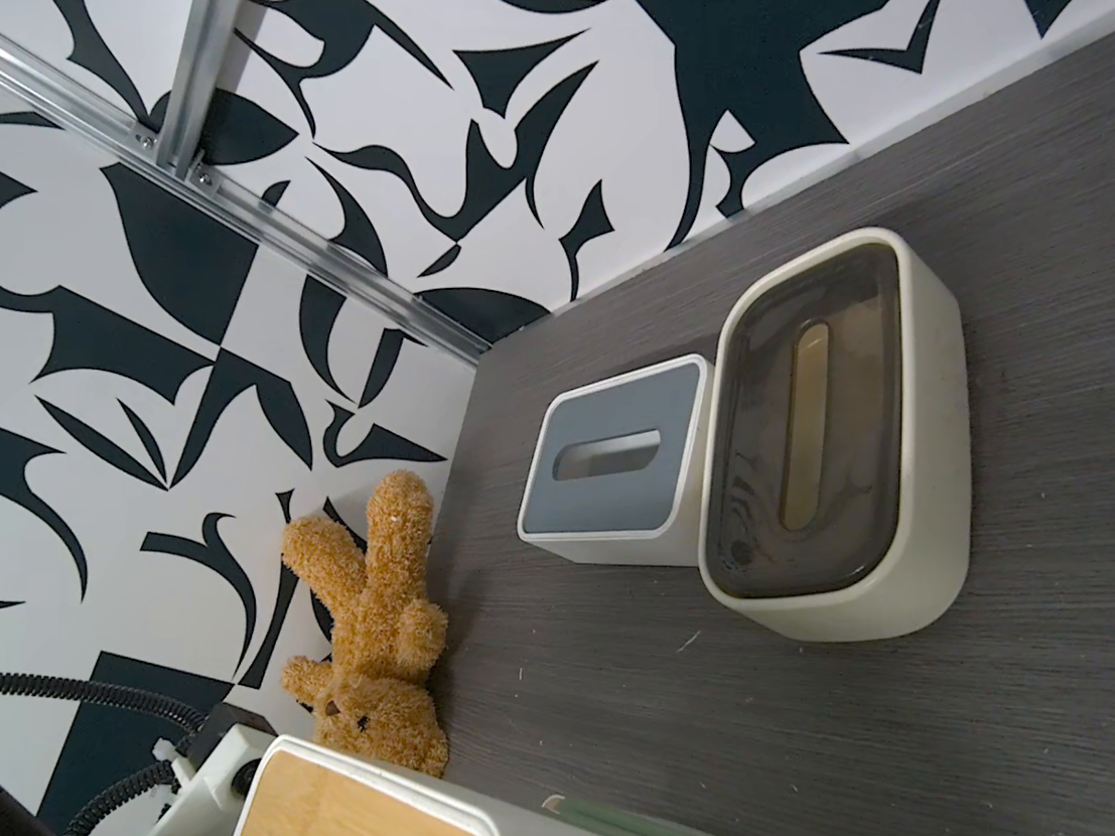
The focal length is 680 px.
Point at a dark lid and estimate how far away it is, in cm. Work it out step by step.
Pixel: (806, 444)
Opposite edges: (798, 594), (809, 268)
Size in pixels = sqrt((809 - 798)^2 + (594 - 268)^2) = 326 px
Real size: about 18.1 cm
Depth = focal length * real size / size in pixels = 680 * 18.1 / 326 = 37.8 cm
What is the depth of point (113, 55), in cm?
62.4
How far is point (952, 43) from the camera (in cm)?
42.9
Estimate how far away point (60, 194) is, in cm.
68.3
